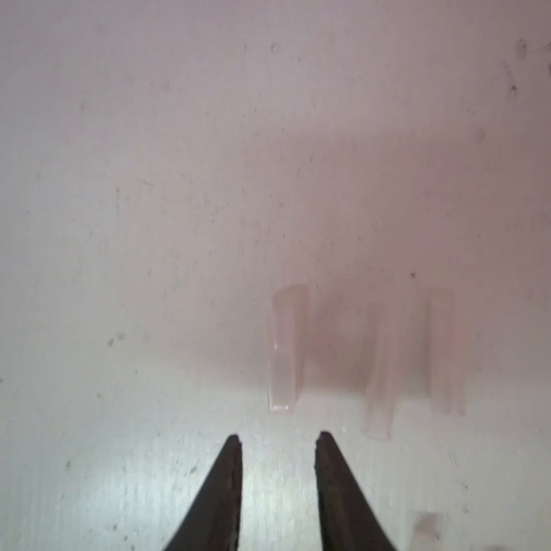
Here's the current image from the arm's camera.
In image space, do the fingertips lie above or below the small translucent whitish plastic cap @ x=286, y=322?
The fingertips appear below the small translucent whitish plastic cap @ x=286, y=322 in the picture.
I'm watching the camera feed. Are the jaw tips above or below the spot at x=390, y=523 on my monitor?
In the picture, the jaw tips are above the spot at x=390, y=523.
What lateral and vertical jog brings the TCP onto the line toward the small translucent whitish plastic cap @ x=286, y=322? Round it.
0 centimetres to the right and 1 centimetre up in the gripper's frame.
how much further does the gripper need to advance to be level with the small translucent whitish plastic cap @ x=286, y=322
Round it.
About 5 centimetres, forward only.
